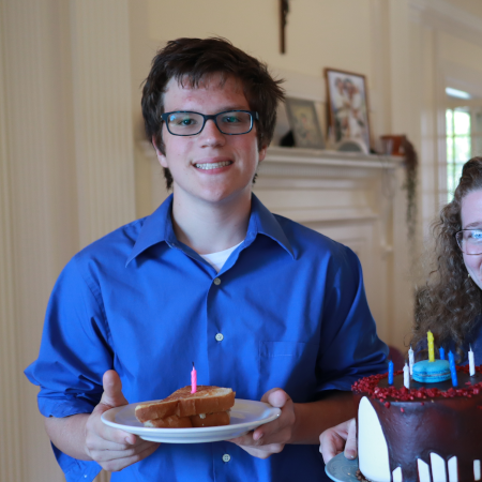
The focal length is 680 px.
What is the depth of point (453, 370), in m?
1.075
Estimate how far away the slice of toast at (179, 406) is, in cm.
110.3
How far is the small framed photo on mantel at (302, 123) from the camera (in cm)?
404.3
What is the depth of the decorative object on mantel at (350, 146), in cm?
436.9
